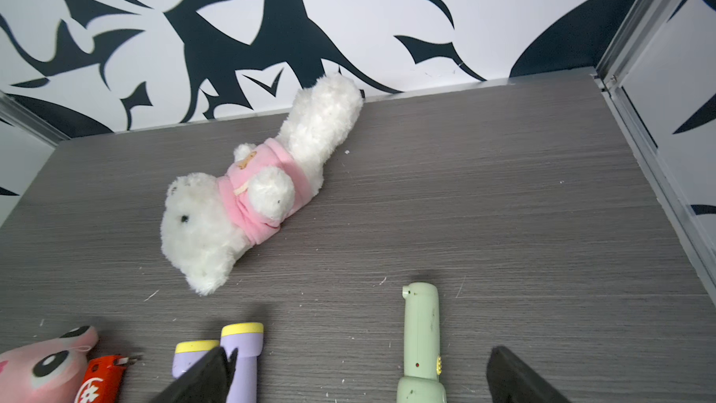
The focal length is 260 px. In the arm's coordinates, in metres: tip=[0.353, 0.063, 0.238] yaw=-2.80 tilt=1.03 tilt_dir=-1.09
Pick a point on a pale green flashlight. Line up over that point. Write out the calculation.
Pale green flashlight: pixel (422, 396)
Spot straight below the gripper: (409, 375)
Offset right in the image ≈ 0.010 m
Offset up in the image ≈ -0.016 m
Image right, in the arm's axes = (cos(yaw), sin(yaw)) = (cos(-2.80), sin(-2.80)) = (-0.942, -0.335)
Image up, in the arm's axes = (-sin(yaw), cos(yaw)) = (0.335, -0.942)
Move = offset right × image right + offset up × image up = 0.010 × (-0.942, -0.335) + (-0.016) × (0.335, -0.942) = (-0.015, 0.012) m
Goal = tip + move = (0.353, 0.063) + (-0.015, 0.012) = (0.338, 0.075) m
Distance to move = √((-0.015)² + 0.012²) = 0.019 m
Lined up already (within 0.02 m)? 0.019 < 0.02, so yes
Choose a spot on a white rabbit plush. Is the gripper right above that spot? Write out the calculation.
White rabbit plush: pixel (224, 214)
Spot straight below the gripper: (409, 375)
Offset right in the image ≈ -0.199 m
Offset up in the image ≈ 0.150 m
Image right, in the arm's axes = (cos(yaw), sin(yaw)) = (cos(-2.80), sin(-2.80)) = (-0.942, -0.335)
Image up, in the arm's axes = (-sin(yaw), cos(yaw)) = (0.335, -0.942)
Move = offset right × image right + offset up × image up = -0.199 × (-0.942, -0.335) + 0.150 × (0.335, -0.942) = (0.238, -0.075) m
Goal = tip + move = (0.353, 0.063) + (0.238, -0.075) = (0.591, -0.012) m
Distance to move = √(0.238² + (-0.075)²) = 0.250 m
Lined up (within 0.02 m)? 0.250 ≥ 0.02, so no
